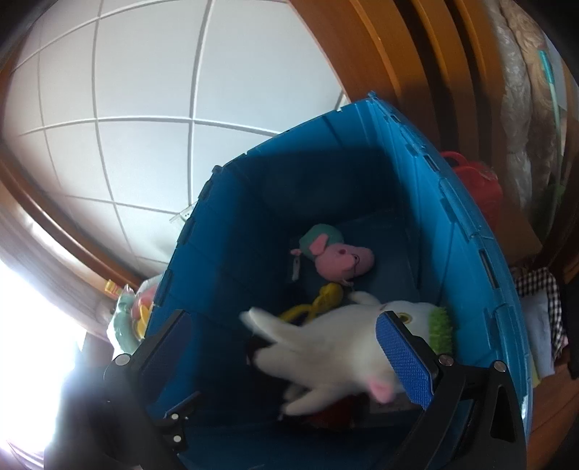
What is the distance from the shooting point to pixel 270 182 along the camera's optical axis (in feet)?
1.73

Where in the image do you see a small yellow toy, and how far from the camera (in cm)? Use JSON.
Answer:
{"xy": [318, 304], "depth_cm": 42.8}

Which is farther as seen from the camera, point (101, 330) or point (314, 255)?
point (101, 330)

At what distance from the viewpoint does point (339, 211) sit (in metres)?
0.56

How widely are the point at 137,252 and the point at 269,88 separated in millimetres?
1122

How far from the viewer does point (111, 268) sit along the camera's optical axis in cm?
106.2

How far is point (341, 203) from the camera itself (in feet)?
1.79

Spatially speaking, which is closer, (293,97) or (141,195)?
(293,97)

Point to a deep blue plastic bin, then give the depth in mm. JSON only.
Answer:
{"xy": [452, 231], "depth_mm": 145}

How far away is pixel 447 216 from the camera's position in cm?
14.5

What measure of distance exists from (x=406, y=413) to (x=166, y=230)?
110.5 centimetres

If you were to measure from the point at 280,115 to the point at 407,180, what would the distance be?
0.45 m

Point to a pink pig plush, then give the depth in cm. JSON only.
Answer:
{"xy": [344, 259], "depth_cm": 44.0}

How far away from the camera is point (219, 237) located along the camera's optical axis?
431mm

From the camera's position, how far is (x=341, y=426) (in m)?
0.26

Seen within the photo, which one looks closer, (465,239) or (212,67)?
(465,239)

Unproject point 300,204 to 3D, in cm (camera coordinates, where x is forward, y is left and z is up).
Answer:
(56.2, -4.0, 11.0)

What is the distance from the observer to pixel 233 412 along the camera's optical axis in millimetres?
306

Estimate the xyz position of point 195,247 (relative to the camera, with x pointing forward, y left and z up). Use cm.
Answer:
(37.6, 15.9, 0.0)

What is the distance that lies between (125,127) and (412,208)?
2.882 ft
